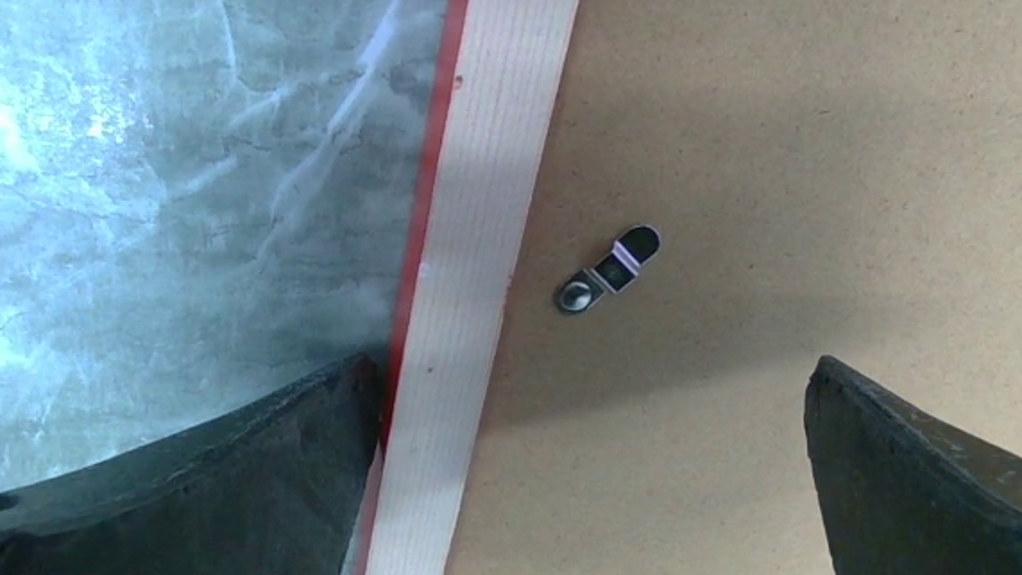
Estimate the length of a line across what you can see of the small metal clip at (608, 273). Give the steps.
True size: about 2.4 cm
Edges: (563, 311), (657, 233)
Apparent size = sqrt((657 - 563)^2 + (311 - 233)^2) = 122 px
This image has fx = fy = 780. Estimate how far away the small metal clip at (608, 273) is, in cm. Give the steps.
Depth = focal length * true size / apparent size = 780 * 2.4 / 122 = 15.3 cm
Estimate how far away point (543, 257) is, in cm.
15.0
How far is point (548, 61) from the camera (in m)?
0.132
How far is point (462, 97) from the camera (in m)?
0.130
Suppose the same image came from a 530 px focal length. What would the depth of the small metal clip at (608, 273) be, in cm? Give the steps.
Depth = focal length * true size / apparent size = 530 * 2.4 / 122 = 10.4 cm
